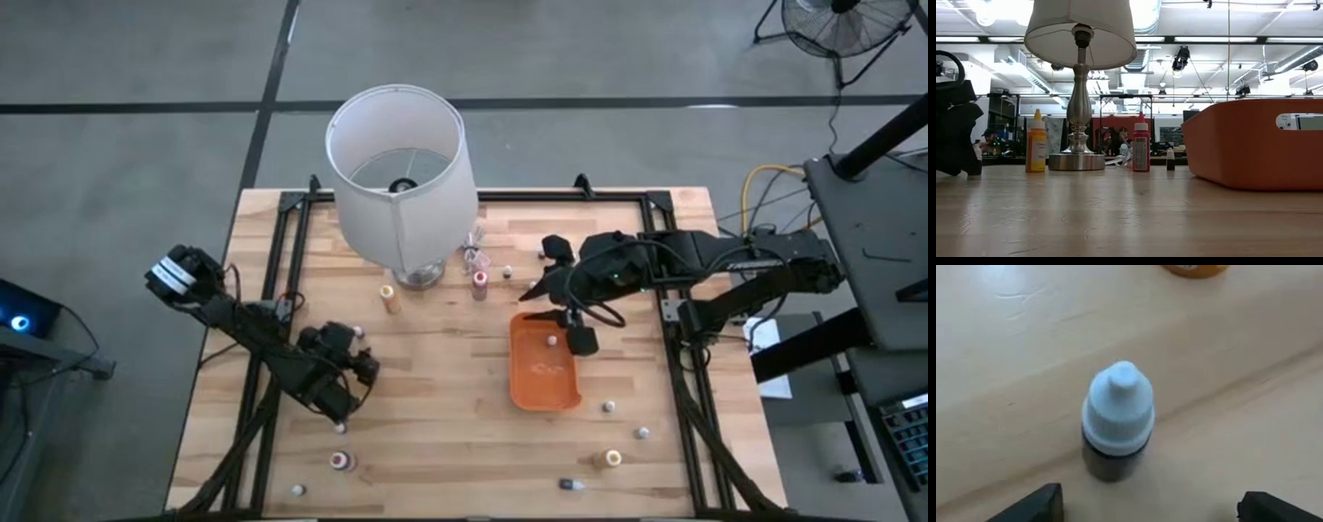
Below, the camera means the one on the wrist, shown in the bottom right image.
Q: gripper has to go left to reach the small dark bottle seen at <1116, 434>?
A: Yes
